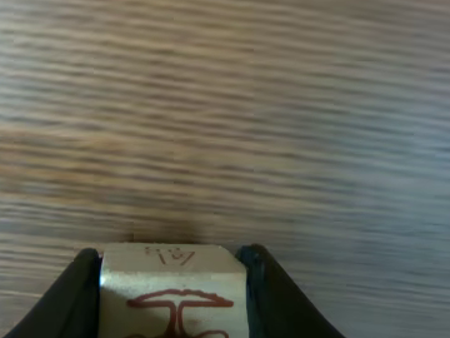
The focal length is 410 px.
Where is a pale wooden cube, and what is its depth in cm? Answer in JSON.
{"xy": [171, 307], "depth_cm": 7.6}
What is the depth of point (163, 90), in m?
0.11
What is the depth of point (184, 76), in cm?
10.8
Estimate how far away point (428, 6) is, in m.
0.11
